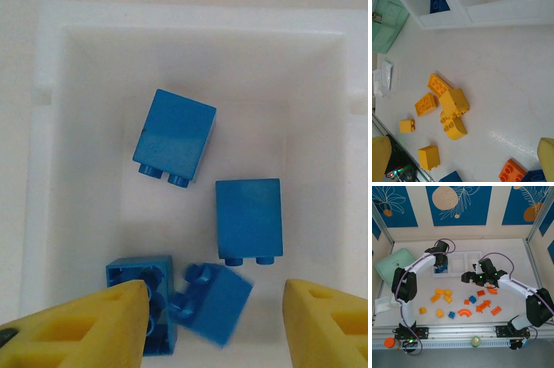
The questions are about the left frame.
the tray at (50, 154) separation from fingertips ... 2.9 in
